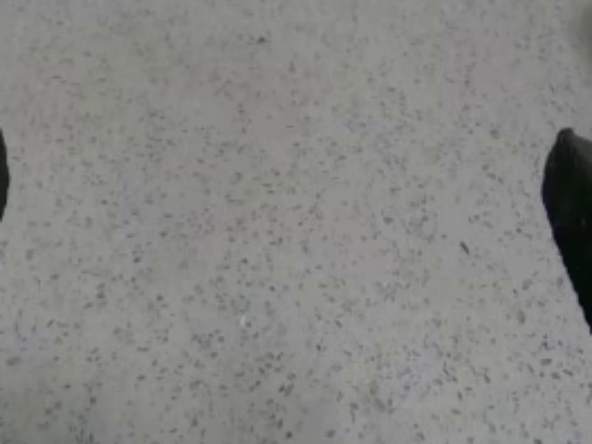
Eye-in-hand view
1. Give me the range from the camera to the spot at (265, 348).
30.3 cm.
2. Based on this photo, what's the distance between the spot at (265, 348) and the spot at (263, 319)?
1.4 cm.
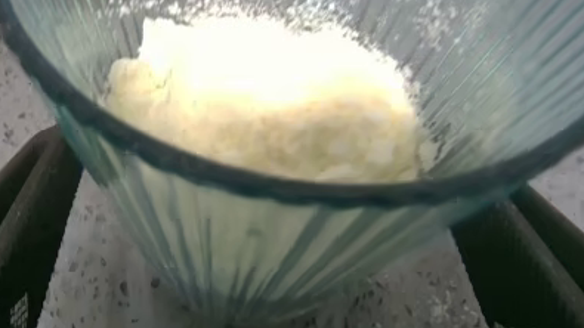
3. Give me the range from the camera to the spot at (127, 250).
14.4 cm.
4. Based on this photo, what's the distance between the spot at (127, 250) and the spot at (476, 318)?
10.9 cm.
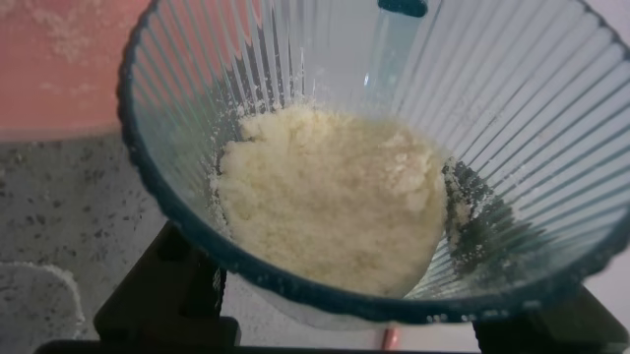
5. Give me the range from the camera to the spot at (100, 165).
14.5 cm.
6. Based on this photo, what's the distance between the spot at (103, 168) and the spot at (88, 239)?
3.3 cm.
